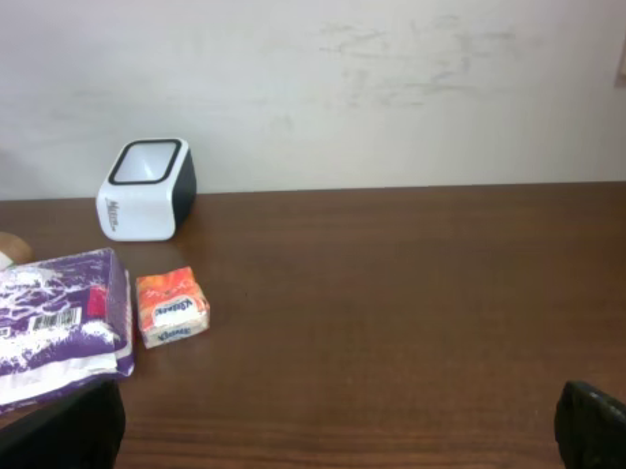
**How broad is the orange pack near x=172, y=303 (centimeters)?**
5.2

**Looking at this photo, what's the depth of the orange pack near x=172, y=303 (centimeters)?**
36.9

